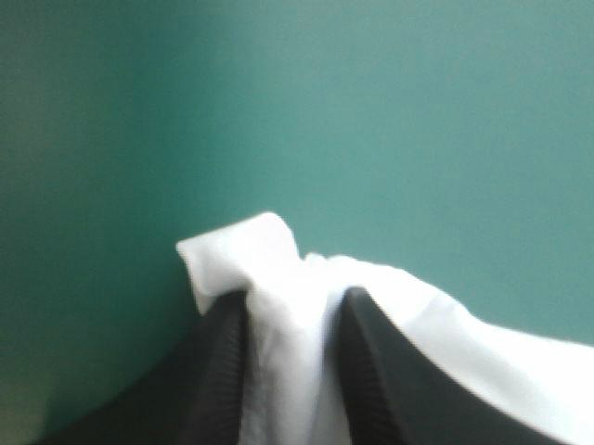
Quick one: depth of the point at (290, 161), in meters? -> 0.147 m
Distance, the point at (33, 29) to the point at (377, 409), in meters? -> 0.150 m
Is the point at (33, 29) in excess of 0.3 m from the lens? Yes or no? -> No
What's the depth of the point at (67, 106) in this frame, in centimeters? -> 14.2 cm
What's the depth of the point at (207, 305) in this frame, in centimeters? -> 12.2 cm
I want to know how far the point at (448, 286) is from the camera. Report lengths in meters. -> 0.142 m
